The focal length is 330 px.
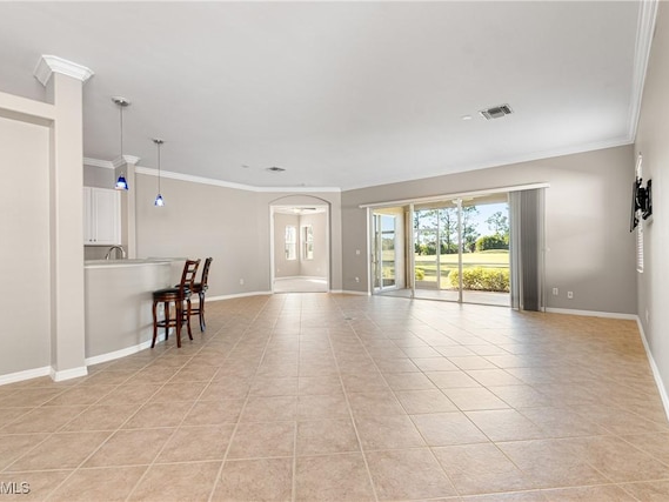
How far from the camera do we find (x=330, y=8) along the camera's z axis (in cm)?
236

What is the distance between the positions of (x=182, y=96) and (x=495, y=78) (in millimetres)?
3339

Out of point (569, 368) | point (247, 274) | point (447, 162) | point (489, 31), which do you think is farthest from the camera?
point (247, 274)

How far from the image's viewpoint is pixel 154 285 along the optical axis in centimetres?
403

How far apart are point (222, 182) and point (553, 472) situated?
7731mm

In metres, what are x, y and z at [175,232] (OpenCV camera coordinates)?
(-3.40, -0.40, 6.94)

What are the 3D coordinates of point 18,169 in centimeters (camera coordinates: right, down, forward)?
(-288, -74, 290)

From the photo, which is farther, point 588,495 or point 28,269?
point 28,269

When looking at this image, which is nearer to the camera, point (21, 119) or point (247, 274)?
point (21, 119)

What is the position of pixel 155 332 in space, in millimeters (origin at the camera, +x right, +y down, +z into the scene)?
(-2183, 989, 3948)

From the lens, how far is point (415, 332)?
15.3ft

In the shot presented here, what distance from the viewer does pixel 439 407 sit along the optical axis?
2440 mm

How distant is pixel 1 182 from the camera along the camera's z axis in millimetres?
2826

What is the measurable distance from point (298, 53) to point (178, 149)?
11.4 ft

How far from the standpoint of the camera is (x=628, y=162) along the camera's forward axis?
5257 mm

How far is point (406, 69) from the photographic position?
3.18 m

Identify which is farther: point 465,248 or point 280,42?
point 465,248

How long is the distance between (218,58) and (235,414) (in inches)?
117

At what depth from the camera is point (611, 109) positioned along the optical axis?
4217 millimetres

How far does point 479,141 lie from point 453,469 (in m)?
4.91

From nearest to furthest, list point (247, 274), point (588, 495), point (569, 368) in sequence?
point (588, 495) < point (569, 368) < point (247, 274)

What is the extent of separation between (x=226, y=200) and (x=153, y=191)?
1.74m

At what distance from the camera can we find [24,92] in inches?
135
